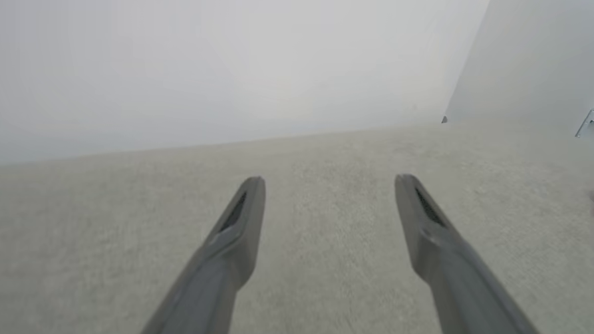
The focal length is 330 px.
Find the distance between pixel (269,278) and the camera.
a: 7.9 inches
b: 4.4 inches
a
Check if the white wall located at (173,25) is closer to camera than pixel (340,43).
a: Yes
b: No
a
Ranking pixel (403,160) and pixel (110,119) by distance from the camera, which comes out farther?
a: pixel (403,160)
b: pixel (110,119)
b
